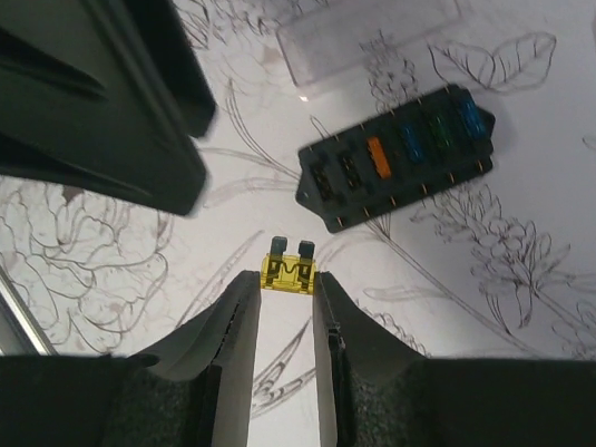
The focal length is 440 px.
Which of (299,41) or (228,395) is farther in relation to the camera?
(299,41)

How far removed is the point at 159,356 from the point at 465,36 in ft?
0.790

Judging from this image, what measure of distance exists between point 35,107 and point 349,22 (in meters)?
0.207

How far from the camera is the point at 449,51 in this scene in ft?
0.803

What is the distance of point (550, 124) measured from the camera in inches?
9.25

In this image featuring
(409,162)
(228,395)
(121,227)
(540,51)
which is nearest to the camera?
(228,395)

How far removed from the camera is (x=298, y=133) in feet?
0.845

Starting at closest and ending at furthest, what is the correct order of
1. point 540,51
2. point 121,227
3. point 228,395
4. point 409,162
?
point 228,395 < point 409,162 < point 540,51 < point 121,227

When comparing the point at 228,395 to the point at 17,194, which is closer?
the point at 228,395

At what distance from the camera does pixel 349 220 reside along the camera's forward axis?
0.239 meters

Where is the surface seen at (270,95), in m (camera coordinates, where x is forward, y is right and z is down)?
(0.261, -0.017, -0.076)

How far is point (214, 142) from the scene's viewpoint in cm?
26.6

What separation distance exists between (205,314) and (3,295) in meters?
0.259

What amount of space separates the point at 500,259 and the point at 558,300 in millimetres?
36

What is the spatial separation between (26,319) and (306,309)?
0.189 m

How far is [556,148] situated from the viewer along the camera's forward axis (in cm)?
23.4

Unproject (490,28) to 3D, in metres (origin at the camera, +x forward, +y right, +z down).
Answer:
(0.241, 0.106, -0.107)

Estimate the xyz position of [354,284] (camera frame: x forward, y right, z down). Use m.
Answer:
(0.249, 0.032, 0.035)

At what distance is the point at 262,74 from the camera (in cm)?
26.2

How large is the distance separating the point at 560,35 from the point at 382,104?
0.100 metres

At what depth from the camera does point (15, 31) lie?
8.1 centimetres

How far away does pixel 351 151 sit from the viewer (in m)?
0.223

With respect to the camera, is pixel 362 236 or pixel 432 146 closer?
pixel 432 146
